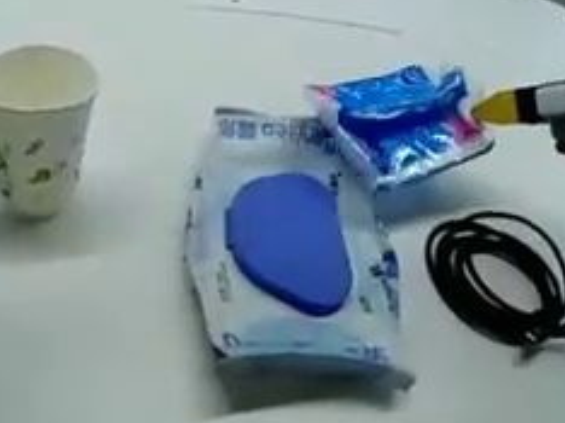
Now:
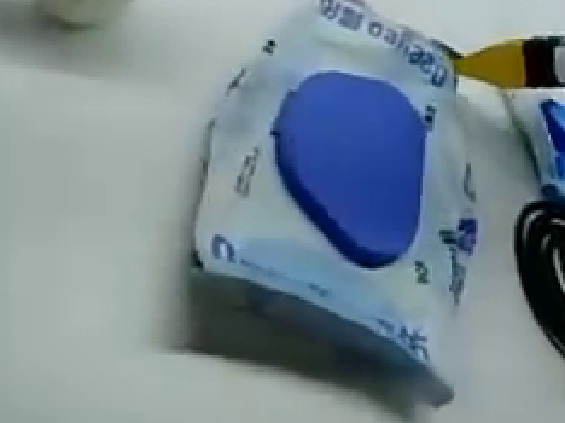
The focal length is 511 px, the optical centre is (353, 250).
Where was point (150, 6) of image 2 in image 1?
[91, 178]
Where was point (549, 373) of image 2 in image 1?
[486, 353]
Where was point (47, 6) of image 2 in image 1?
[15, 208]
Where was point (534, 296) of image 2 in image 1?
[452, 298]
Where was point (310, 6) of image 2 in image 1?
[212, 134]
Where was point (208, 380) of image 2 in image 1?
out of view
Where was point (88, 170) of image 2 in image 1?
[97, 326]
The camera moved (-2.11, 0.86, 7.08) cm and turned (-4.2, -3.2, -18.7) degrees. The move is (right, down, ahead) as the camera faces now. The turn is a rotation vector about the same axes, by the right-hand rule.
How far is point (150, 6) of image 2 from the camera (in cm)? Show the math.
Match in image 1: (91, 178)
Lens distortion: too large to triangulate
Estimated depth ≈ 21.7 cm
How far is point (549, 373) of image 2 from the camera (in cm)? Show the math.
Match in image 1: (486, 353)
Lens distortion: too large to triangulate
Estimated depth ≈ 23.3 cm
